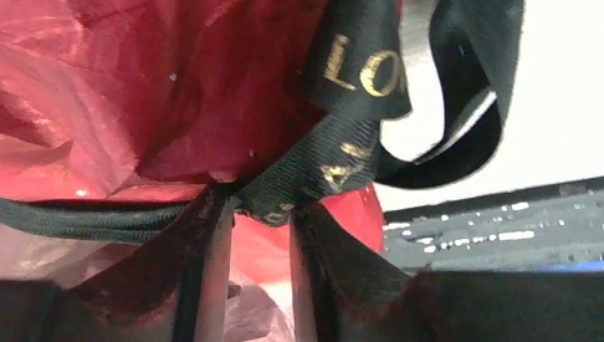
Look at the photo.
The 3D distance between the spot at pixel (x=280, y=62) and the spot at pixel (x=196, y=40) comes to 0.9 inches.
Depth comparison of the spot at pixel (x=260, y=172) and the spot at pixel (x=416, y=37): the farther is the spot at pixel (x=416, y=37).
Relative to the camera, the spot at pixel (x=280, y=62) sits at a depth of 5.0 inches.
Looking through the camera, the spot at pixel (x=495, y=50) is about 4.9 inches away.
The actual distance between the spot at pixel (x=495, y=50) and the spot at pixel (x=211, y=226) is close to 3.0 inches.
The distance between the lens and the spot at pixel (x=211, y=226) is 4.3 inches.
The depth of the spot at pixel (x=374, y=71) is 4.5 inches.
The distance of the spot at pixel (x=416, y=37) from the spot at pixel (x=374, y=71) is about 2.6 inches.
